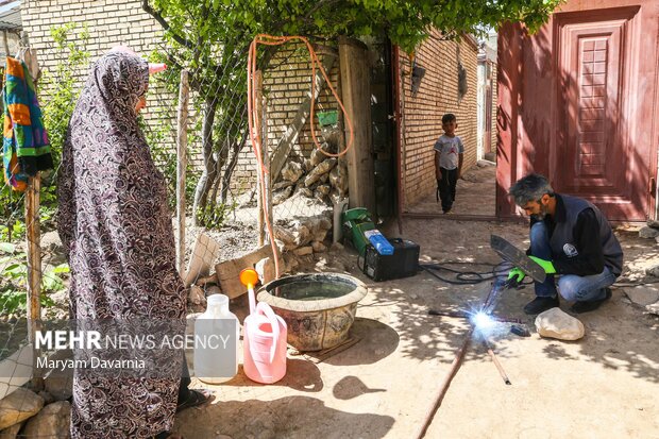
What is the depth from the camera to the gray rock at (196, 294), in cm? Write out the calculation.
Edges: (197, 285), (197, 305)
Actual size across the line of sight: about 16.0 cm
Size in the image = 305 - 285 = 20 px
Focal length: about 540 px
Distance = focal length * actual size / size in the image = 540 * 16.0 / 20 = 432.0 cm
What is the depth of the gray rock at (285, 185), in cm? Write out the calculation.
Edges: (272, 190), (294, 182)
Actual size across the line of sight: about 31.0 cm
Size in the image = sqrt((294 - 272)^2 + (190 - 182)^2) = 23 px
Distance = focal length * actual size / size in the image = 540 * 31.0 / 23 = 727.8 cm
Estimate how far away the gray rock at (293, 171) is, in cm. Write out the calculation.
Edges: (282, 168), (302, 175)
Actual size across the line of sight: about 27.2 cm
Size in the image = sqrt((302 - 282)^2 + (175 - 168)^2) = 21 px
Distance = focal length * actual size / size in the image = 540 * 27.2 / 21 = 699.4 cm
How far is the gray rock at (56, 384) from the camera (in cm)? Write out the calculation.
Edges: (58, 368), (58, 400)
Actual size across the line of sight: about 16.6 cm
Size in the image = 400 - 368 = 32 px
Distance = focal length * actual size / size in the image = 540 * 16.6 / 32 = 280.1 cm
